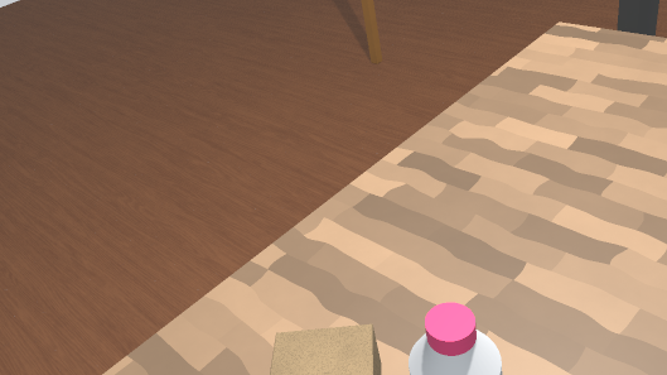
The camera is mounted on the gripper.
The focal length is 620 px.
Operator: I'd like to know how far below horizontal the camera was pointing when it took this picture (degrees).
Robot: 35°
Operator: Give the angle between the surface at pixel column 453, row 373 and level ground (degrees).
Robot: 57°
